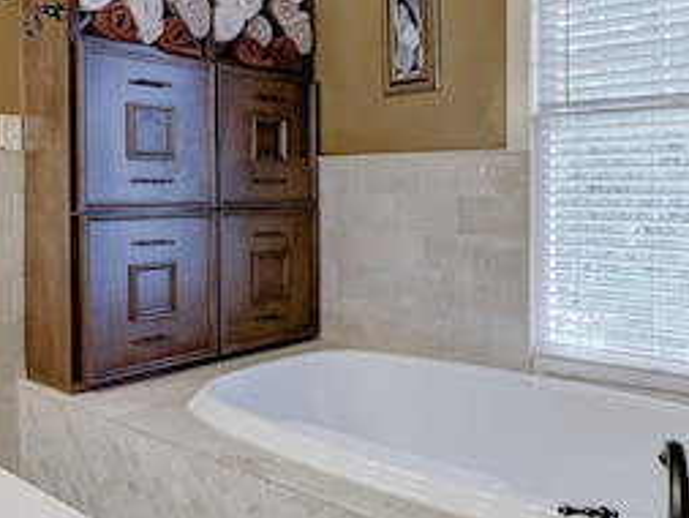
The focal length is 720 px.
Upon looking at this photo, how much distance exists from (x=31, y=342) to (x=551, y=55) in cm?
207

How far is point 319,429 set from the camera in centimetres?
271

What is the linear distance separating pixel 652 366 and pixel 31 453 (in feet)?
6.85

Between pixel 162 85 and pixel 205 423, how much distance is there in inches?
47.7

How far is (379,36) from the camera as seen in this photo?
2912mm

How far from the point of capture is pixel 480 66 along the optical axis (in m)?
2.63

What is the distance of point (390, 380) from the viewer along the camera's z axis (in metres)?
2.74

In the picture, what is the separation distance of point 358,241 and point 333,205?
8.0 inches

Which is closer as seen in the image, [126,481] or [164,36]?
[126,481]

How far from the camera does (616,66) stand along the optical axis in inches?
92.0

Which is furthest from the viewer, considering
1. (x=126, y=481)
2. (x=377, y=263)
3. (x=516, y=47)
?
(x=377, y=263)

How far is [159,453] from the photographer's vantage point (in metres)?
1.99

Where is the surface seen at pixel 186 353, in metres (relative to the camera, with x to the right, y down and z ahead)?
(-0.60, 0.34, 2.67)

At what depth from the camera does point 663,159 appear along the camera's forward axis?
2.28 metres

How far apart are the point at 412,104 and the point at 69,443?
175 cm

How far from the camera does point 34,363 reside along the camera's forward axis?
2.49 m

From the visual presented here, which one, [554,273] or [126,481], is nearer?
[126,481]

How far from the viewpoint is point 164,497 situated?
6.51 ft

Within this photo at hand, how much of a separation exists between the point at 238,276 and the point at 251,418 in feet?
3.10

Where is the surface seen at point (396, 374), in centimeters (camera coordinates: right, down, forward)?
(18, 42, 273)

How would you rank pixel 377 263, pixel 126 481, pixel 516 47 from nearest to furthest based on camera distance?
pixel 126 481 → pixel 516 47 → pixel 377 263

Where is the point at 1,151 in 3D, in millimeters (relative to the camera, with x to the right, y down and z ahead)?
(-1196, -377, 2395)
